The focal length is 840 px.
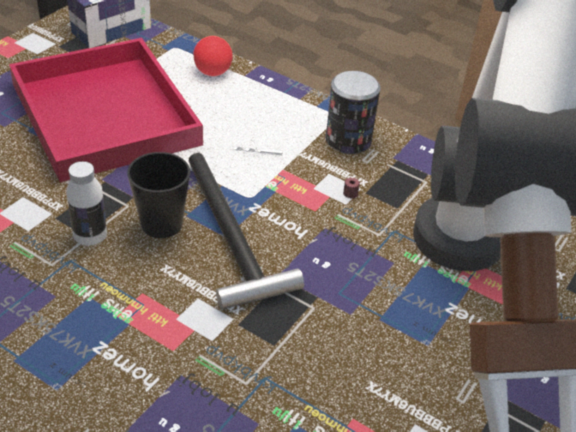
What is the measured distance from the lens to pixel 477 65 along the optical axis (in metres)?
2.579

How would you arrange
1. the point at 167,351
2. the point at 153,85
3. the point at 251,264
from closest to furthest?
the point at 167,351, the point at 251,264, the point at 153,85

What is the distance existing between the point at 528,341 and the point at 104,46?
0.947m

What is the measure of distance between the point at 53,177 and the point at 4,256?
164mm

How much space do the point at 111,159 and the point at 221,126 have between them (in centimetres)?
19.4

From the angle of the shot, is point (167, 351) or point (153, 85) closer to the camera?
point (167, 351)

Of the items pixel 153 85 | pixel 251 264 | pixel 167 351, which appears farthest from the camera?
pixel 153 85

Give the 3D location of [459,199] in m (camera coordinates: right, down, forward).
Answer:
(0.158, -0.015, 0.767)

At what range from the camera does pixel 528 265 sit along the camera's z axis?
28.39 inches

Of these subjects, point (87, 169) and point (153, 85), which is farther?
point (153, 85)

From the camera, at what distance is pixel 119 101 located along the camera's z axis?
136.0 centimetres

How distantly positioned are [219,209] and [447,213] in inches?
12.20

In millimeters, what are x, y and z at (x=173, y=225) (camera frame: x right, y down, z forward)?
(-154, 13, 1130)

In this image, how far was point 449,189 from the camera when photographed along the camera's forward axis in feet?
3.441

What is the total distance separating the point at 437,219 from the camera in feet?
3.742

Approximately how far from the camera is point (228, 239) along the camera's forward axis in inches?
44.11

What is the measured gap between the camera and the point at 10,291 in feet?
3.465

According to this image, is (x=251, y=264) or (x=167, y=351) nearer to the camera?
(x=167, y=351)

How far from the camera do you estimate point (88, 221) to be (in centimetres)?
109.4

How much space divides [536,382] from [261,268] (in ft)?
1.208

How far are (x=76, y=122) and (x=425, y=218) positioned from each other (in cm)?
56.5

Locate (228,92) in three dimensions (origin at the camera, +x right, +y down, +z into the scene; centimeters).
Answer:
(-10.0, -20.8, 140.4)

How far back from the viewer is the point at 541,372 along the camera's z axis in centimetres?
72.5
